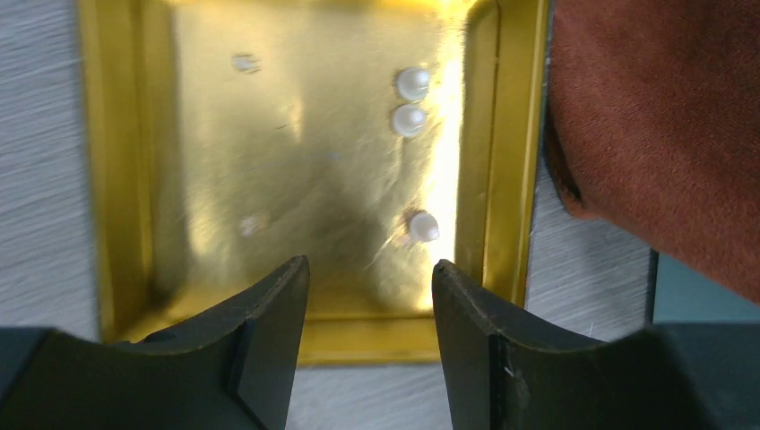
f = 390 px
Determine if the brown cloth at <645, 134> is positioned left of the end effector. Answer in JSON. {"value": false}
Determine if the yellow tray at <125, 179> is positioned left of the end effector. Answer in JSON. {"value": true}
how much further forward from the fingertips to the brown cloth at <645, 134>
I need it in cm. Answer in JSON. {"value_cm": 5.5}
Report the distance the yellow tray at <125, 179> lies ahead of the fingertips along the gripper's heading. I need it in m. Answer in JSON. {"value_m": 0.035}
